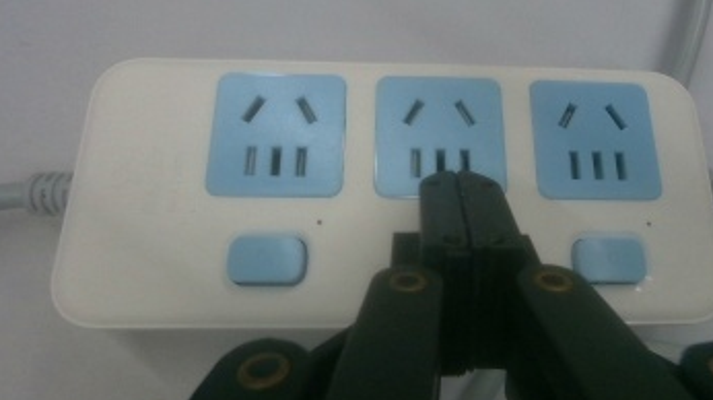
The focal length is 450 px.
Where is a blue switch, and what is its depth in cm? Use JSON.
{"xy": [266, 260], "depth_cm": 10.5}
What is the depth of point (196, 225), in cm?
10.8
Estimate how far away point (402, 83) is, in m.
0.12
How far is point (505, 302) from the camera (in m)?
0.08
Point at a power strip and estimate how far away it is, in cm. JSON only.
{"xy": [143, 188], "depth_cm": 11.0}
